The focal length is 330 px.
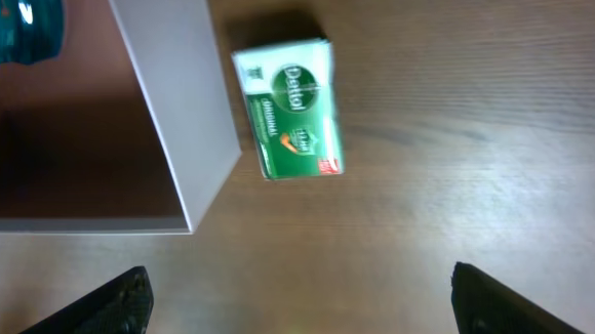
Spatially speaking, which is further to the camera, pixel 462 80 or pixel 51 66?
pixel 51 66

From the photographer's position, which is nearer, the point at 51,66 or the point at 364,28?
the point at 364,28

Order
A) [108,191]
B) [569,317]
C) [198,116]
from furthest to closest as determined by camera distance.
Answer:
[569,317], [108,191], [198,116]

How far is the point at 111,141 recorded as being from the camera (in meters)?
0.26

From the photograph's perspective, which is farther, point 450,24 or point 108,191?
point 108,191

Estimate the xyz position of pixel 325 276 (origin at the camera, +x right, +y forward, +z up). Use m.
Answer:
(0.026, 0.311, -0.102)

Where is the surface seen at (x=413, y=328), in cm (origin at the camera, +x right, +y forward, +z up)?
(11.6, 33.2, -16.1)

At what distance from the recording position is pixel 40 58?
0.697ft

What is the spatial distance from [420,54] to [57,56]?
249mm

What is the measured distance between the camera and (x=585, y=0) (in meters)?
0.18

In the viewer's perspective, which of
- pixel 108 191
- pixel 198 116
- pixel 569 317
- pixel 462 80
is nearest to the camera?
pixel 198 116

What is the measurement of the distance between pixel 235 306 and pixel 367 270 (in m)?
0.15

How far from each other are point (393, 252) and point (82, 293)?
0.35m

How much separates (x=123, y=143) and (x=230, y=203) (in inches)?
3.83

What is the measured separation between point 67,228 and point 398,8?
23.1 centimetres

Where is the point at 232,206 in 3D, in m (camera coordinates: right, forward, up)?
(-0.056, 0.283, -0.034)

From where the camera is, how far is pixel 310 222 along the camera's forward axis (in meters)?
0.28

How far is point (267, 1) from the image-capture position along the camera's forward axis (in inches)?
7.82

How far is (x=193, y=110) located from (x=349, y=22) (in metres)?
0.11

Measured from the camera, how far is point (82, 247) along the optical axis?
0.34m

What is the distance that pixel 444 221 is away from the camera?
0.26m

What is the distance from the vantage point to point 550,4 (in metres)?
0.18

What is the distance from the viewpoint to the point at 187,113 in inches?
6.64
